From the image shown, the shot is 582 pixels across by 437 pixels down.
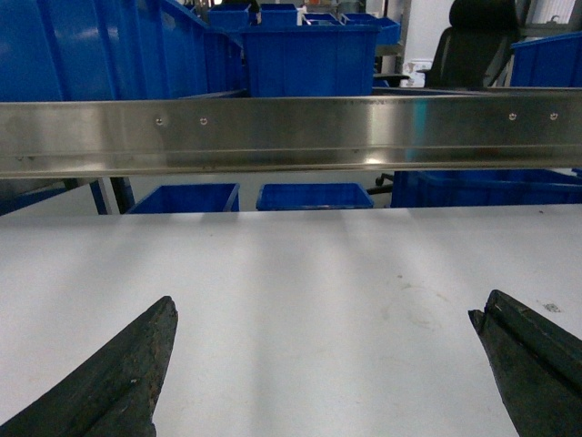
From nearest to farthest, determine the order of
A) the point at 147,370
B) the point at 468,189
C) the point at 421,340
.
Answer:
the point at 147,370 → the point at 421,340 → the point at 468,189

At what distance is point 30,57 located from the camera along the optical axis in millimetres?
450

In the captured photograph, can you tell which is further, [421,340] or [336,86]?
[336,86]

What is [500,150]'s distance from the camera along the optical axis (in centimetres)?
51.4

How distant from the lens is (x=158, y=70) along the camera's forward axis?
54.4 centimetres

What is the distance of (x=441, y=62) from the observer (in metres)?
1.87

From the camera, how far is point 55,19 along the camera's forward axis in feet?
1.42

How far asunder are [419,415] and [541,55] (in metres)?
1.27

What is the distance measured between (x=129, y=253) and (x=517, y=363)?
0.49m

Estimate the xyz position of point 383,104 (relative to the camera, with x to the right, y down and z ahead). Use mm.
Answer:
(107, -163, 478)

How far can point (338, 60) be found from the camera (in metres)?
0.91

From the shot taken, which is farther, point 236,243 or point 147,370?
point 236,243

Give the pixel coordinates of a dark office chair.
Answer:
(473, 46)

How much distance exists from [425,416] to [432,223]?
1.071ft

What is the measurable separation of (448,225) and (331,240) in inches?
7.23

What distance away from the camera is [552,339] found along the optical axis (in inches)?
3.07

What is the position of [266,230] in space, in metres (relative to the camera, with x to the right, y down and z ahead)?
(-0.050, 0.003, 0.541)

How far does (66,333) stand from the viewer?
0.37 metres
